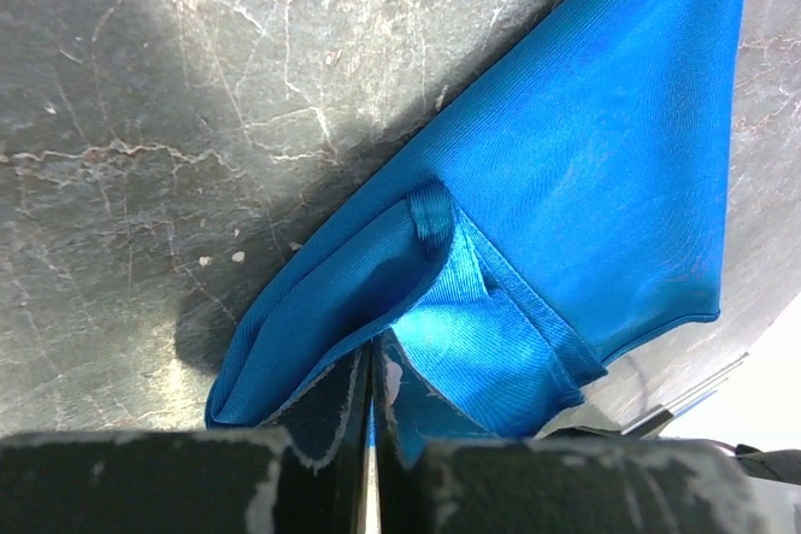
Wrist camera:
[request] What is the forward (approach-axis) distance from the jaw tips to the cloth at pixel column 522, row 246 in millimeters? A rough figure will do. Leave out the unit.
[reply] 32
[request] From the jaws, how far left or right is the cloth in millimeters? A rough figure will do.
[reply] right 50
